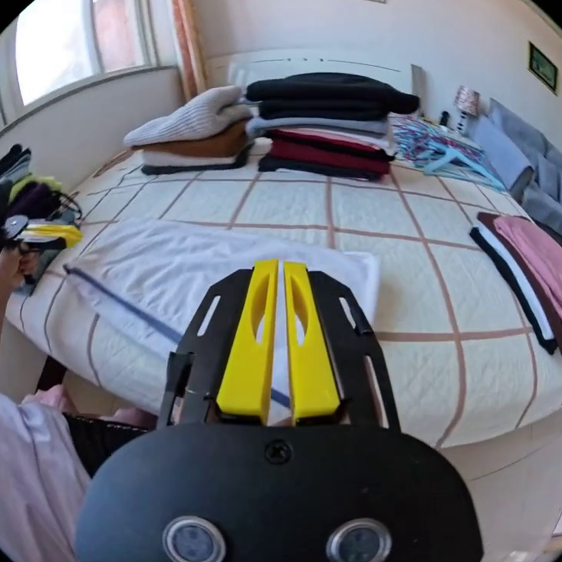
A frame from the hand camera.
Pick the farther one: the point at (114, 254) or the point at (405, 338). the point at (114, 254)
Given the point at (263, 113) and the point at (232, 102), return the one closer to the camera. the point at (263, 113)
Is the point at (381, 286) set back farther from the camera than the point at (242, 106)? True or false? false
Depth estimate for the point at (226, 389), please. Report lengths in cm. 6.1 cm
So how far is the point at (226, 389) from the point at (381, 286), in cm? 25.1 cm
